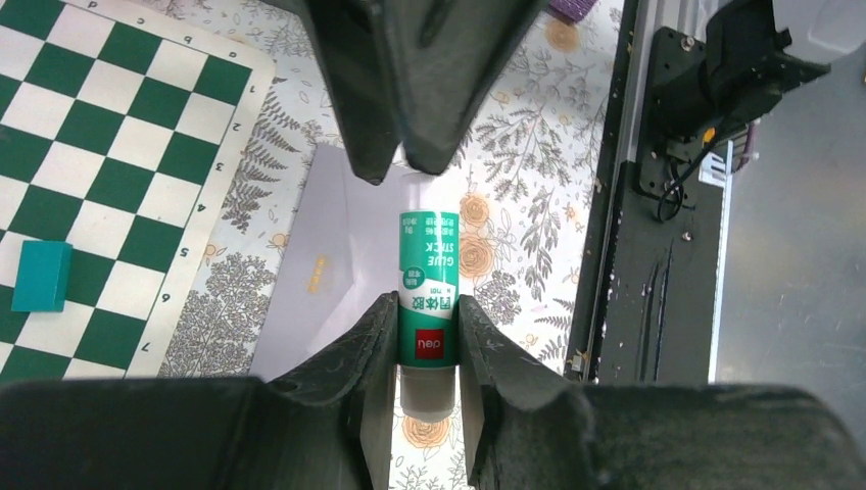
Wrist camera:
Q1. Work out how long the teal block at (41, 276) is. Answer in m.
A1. 0.050 m

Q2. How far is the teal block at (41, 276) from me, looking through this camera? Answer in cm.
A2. 30.3 cm

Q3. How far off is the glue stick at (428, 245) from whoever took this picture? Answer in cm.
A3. 13.1 cm

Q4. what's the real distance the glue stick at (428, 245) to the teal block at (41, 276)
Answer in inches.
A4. 12.7 in

